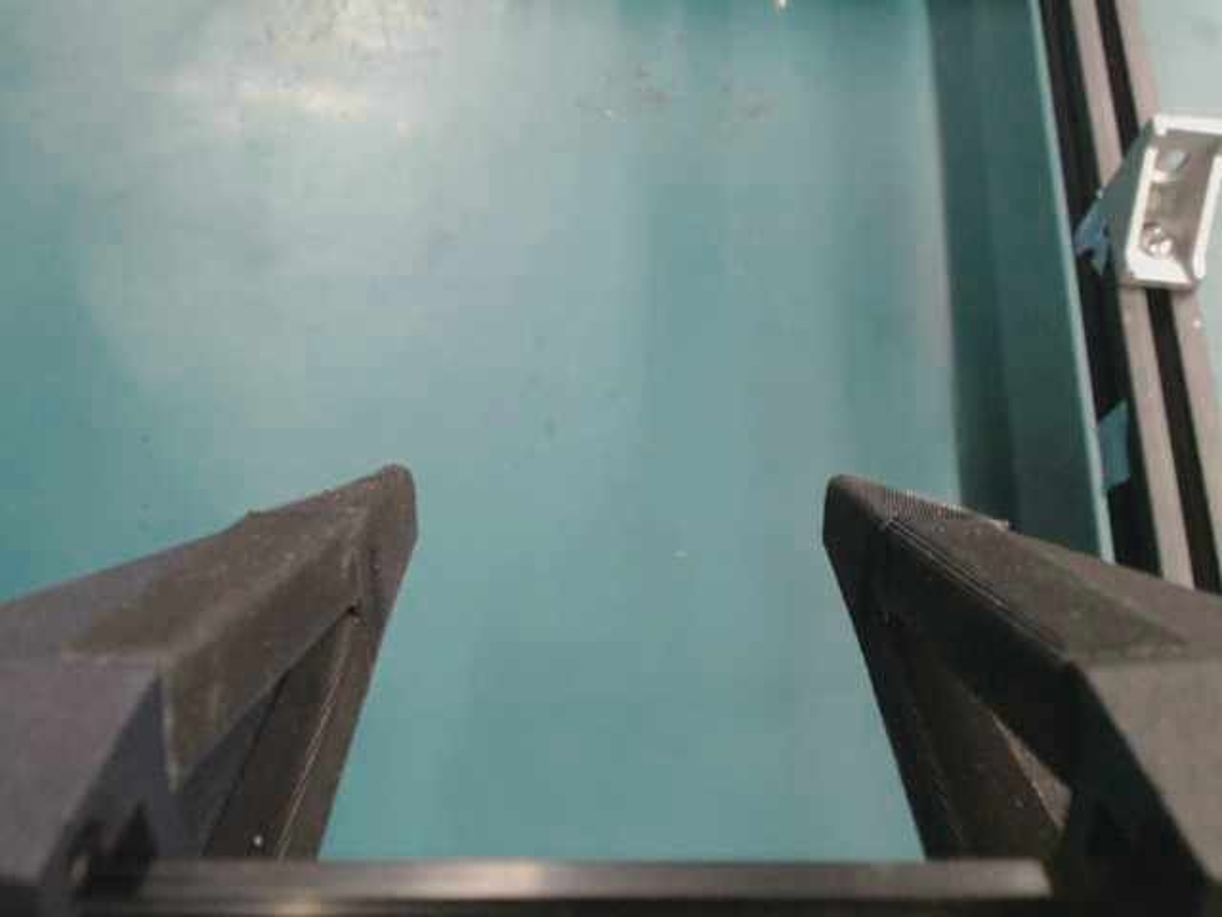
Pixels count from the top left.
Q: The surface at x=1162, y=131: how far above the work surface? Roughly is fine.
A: 60 mm
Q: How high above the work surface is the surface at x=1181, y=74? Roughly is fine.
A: 0 mm
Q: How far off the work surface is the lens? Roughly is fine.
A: 253 mm
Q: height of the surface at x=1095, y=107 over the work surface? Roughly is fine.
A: 31 mm
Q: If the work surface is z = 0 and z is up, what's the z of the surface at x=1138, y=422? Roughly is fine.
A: 35 mm
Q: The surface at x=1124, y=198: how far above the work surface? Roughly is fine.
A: 42 mm
